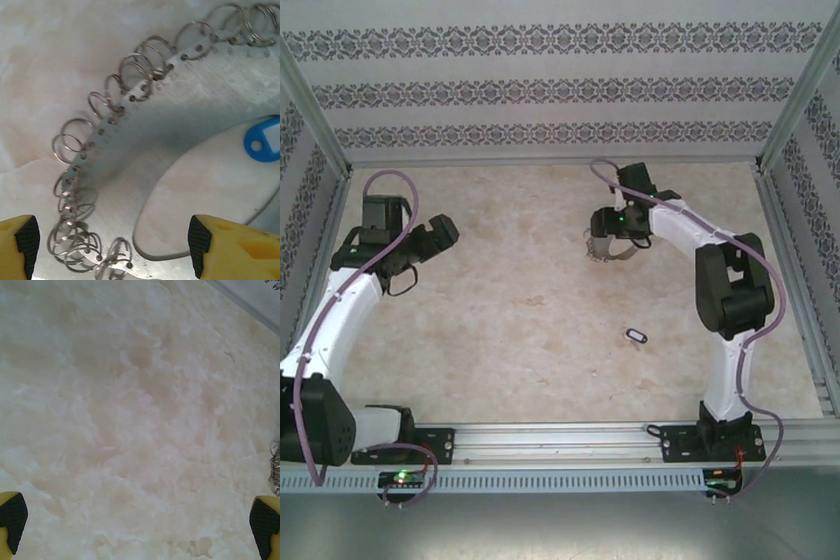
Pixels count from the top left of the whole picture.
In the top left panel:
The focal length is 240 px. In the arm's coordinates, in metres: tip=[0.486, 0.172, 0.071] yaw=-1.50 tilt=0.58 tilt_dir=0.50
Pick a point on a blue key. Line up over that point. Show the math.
Blue key: at (271, 138)
Going straight down, the gripper lands at: (138, 199)
Error right in the picture ≈ 0.076 m
Error up in the picture ≈ 0.037 m
Picture right, in the arm's axes = (cos(yaw), sin(yaw)) = (cos(-1.50), sin(-1.50)) = (0.071, -0.997)
Picture up, in the arm's axes = (-sin(yaw), cos(yaw)) = (0.997, 0.071)
Move = error right × picture right + error up × picture up = 0.076 × (0.071, -0.997) + 0.037 × (0.997, 0.071) = (0.042, -0.073) m
New position = tip + move = (0.486, 0.172) + (0.042, -0.073) = (0.528, 0.099) m
Distance to move = √(0.042² + (-0.073)²) = 0.084 m
Lined up before the move (within 0.02 m)? 0.084 ≥ 0.02, so no
